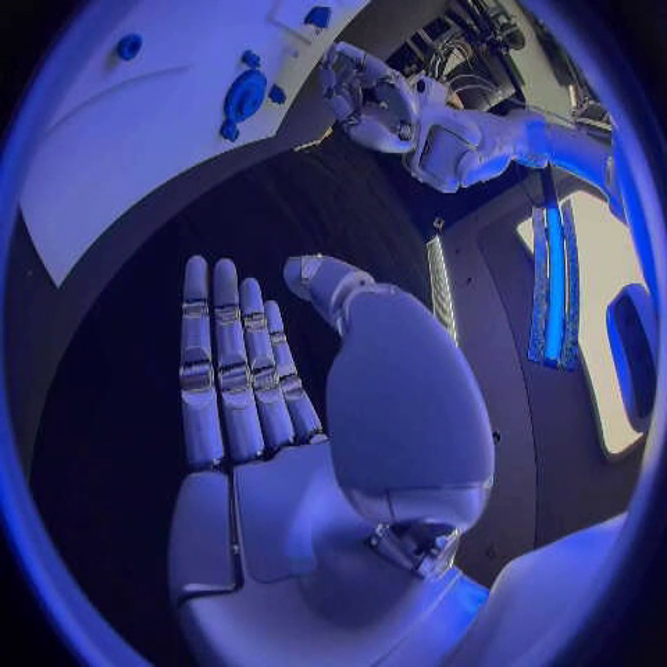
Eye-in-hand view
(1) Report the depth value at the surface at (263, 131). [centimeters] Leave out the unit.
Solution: 25
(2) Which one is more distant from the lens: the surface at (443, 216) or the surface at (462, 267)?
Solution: surface at (443, 216)
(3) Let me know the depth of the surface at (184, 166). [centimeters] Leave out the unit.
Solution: 16
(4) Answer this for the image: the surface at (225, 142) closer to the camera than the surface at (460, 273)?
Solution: Yes
